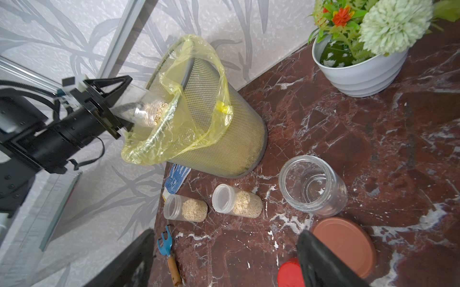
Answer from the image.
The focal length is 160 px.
measured fingertip distance to the tipped jar at 149,109:
29.1 cm
